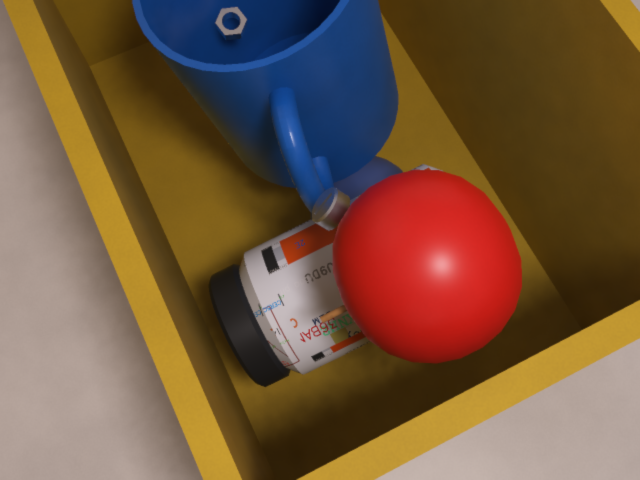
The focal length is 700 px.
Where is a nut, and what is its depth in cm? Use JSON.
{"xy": [227, 15], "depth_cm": 33.1}
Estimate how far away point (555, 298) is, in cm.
38.5
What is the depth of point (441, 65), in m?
0.40
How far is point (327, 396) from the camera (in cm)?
36.8
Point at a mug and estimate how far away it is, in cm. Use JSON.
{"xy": [308, 74], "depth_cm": 26.0}
